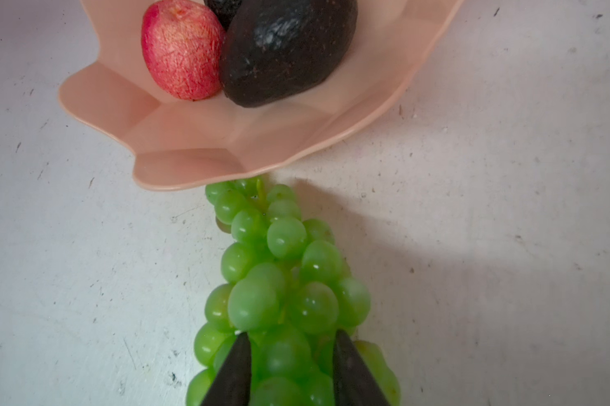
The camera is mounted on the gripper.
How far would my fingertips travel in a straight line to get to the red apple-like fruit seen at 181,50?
about 16.1 cm
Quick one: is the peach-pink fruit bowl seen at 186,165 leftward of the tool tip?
yep
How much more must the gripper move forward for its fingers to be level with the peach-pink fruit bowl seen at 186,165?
about 7.0 cm
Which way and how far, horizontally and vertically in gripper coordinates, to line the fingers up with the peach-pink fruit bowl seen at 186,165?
5.1 cm left and 3.3 cm up
